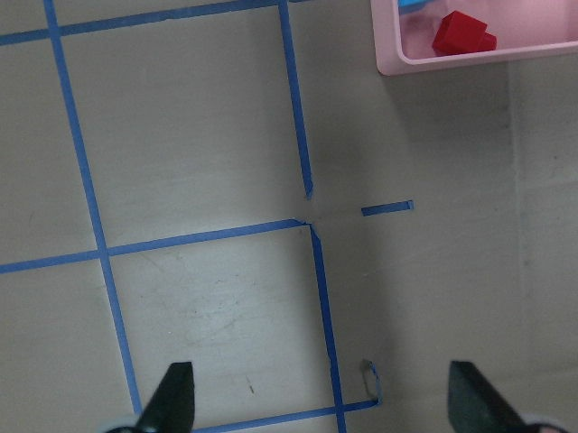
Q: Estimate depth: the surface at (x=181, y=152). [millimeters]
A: 465mm
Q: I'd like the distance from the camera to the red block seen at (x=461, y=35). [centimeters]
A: 42.5cm
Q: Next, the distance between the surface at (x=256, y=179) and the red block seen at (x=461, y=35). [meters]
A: 0.260m
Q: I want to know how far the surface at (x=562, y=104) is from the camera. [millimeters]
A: 474mm
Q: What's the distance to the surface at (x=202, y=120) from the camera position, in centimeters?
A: 46.0cm
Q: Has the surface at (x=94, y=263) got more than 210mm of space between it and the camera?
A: yes
